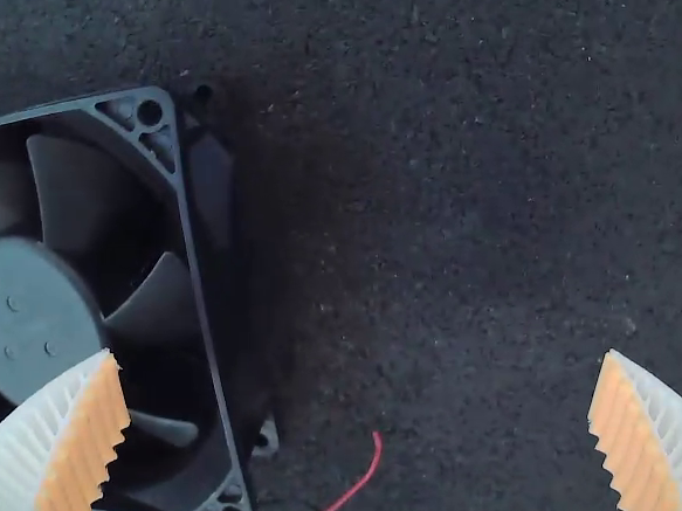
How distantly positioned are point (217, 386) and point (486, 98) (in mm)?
77

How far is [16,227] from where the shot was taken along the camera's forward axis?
0.12m

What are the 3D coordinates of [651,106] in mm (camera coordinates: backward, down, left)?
(-119, -32, -66)

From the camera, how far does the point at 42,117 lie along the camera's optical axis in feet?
0.34

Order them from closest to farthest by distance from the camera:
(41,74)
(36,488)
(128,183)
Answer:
1. (36,488)
2. (128,183)
3. (41,74)

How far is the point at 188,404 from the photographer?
4.96 inches

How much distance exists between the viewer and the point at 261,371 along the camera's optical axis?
5.83 inches

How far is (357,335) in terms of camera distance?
0.14 meters

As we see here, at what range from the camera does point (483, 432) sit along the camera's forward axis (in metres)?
0.15

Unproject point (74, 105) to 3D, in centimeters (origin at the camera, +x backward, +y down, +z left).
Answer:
(-9.9, -2.6, 4.6)

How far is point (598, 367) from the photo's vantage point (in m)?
0.14

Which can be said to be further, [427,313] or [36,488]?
[427,313]

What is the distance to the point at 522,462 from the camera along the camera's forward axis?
14.9 centimetres

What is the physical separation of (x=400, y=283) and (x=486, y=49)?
5.3 cm

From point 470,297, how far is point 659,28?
0.244ft

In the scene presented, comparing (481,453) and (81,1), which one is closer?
(81,1)

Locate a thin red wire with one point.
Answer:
[344, 498]

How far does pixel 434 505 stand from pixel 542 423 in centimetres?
3.6
